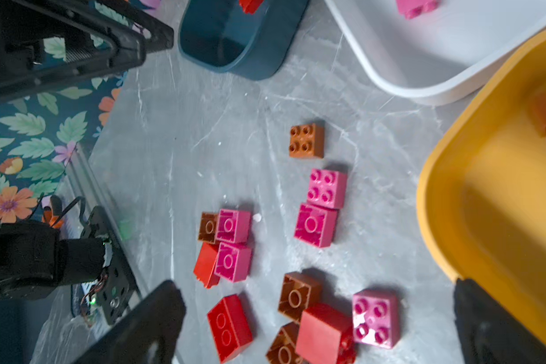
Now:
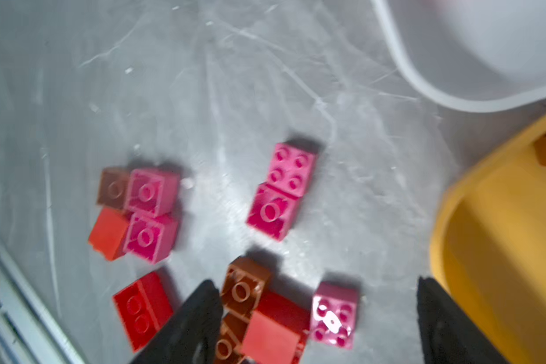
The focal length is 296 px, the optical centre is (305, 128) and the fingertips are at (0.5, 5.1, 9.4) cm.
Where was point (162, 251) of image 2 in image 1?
[239, 272]
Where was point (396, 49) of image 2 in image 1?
[369, 69]
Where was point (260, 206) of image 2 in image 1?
[304, 220]
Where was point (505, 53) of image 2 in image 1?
[471, 48]
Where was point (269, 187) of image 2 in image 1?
[308, 203]
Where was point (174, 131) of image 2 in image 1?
[248, 180]
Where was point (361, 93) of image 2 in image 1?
[374, 118]
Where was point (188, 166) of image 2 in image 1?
[257, 204]
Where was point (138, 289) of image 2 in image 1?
[223, 306]
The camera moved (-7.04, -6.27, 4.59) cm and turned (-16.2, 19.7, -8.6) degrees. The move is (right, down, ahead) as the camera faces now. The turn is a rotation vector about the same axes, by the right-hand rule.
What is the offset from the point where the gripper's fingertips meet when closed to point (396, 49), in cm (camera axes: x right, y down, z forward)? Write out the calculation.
Match in image 1: (369, 69)
Lens distortion: small
Corrected for the turn = (369, 69) rotated by (16.2, -19.7, 8.6) degrees = (282, -20)
Disparity in x = 282 − 396 = -114 px
Pixels from centre = 282 − 305 = -23 px
Depth = (focal length × move right − pixels from centre × move ahead) ÷ disparity = (296 × (-7.04) − (-23) × 4.59) ÷ (-114) = (-2083.84 − (-105.57)) ÷ (-114) = -1978.27 ÷ (-114) = 17.4 cm
Right of the camera ≈ 5.3 cm
Down from the camera ≈ -4.3 cm
Offset = (right, down, depth) − fingertips = (5.3, -4.3, 17.4) − (0.5, 5.1, 9.4) = (4.8, -9.4, 8.0) cm
Between the fingers? no
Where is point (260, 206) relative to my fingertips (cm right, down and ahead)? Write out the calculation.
Match in image 1: (304, 220)
Lens distortion: small
Corrected for the turn = (304, 220) rotated by (16.2, -19.7, 8.6) degrees = (192, 127)
Disparity in y = 127 − 206 = -79 px
Pixels from centre = 127 − 128 = -1 px
Depth = (focal length × move down − pixels from centre × move ahead) ÷ disparity = (296 × (-6.27) − (-1) × 4.59) ÷ (-79) = (-1855.92 − (-4.59)) ÷ (-79) = -1851.33 ÷ (-79) = 23.4 cm
Right of the camera ≈ -3.6 cm
Down from the camera ≈ 5.8 cm
Offset = (right, down, depth) − fingertips = (-3.6, 5.8, 23.4) − (0.5, 5.1, 9.4) = (-4.1, 0.7, 14.0) cm
Between the fingers? no
